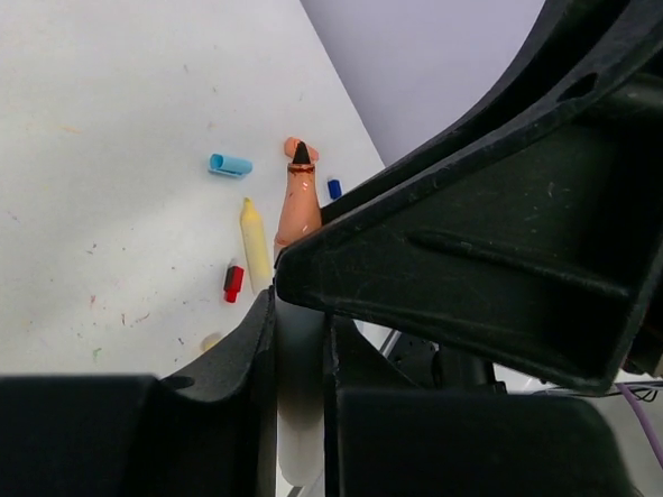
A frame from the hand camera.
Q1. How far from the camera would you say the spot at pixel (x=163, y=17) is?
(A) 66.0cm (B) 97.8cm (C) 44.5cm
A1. C

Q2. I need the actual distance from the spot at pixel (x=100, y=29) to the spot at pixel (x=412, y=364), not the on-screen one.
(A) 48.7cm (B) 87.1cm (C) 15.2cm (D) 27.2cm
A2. A

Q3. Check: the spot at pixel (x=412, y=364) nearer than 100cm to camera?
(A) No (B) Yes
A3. B

